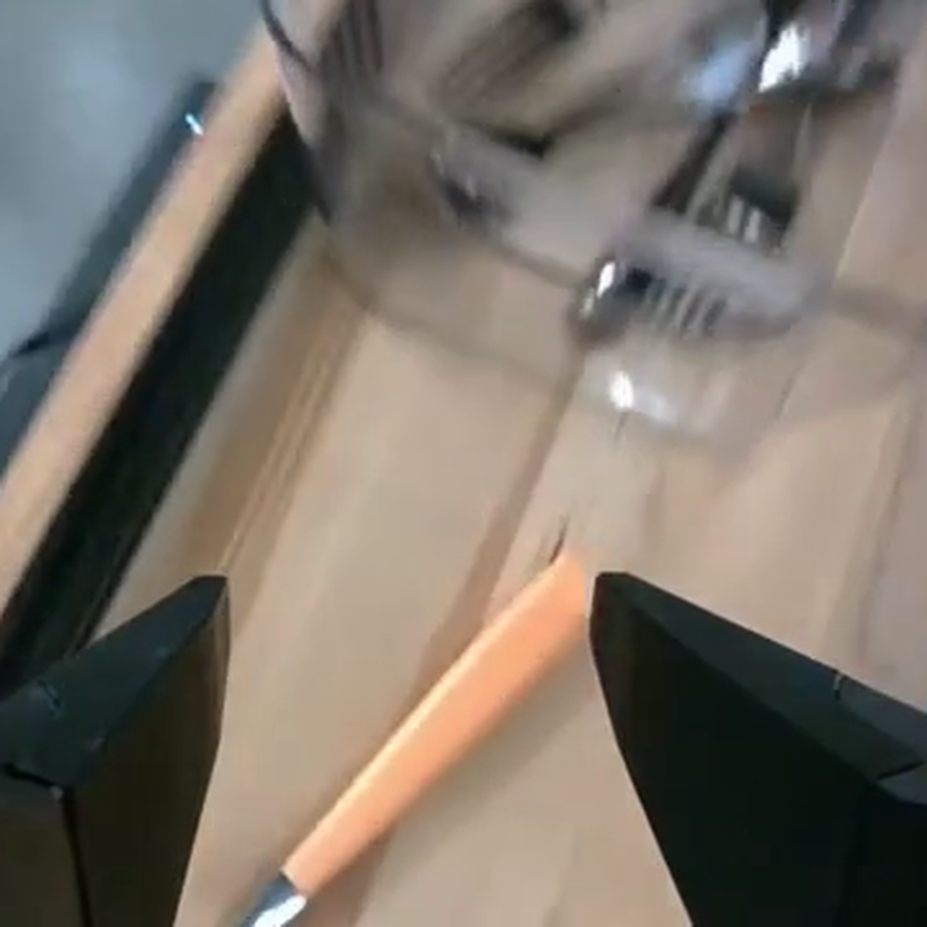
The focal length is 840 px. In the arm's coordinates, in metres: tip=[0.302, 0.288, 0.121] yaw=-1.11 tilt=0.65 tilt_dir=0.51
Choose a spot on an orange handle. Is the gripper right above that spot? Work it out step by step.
Orange handle: pixel (444, 735)
Going straight down, the gripper lands at: (401, 676)
Error right in the picture ≈ 0.010 m
Error up in the picture ≈ -0.015 m
Picture right, in the arm's axes = (cos(yaw), sin(yaw)) = (cos(-1.11), sin(-1.11)) = (0.445, -0.896)
Picture up, in the arm's axes = (-sin(yaw), cos(yaw)) = (0.896, 0.445)
Move = error right × picture right + error up × picture up = 0.010 × (0.445, -0.896) + (-0.015) × (0.896, 0.445) = (-0.009, -0.016) m
New position = tip + move = (0.302, 0.288) + (-0.009, -0.016) = (0.293, 0.272) m
Distance to move = √((-0.009)² + (-0.016)²) = 0.018 m
Lined up (within 0.02 m)? 0.018 < 0.02, so yes
